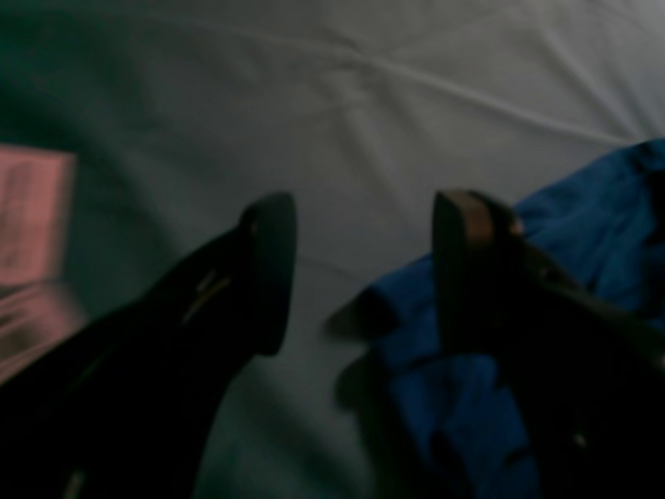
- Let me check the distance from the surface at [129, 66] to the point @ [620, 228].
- The segment joining the surface at [129, 66] and the point @ [620, 228] has a length of 14.8 inches.
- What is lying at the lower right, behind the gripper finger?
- crumpled blue fabric
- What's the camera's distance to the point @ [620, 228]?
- From the viewpoint of this photo, the point @ [620, 228] is 11.6 inches away.
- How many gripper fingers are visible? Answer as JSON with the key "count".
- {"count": 2}
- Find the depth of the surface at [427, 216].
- The surface at [427, 216] is at a depth of 10.3 inches.
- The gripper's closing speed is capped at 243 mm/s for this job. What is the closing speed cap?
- 243 mm/s
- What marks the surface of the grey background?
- crease lines
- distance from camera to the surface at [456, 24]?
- Looking through the camera, the surface at [456, 24] is about 11.7 inches away.
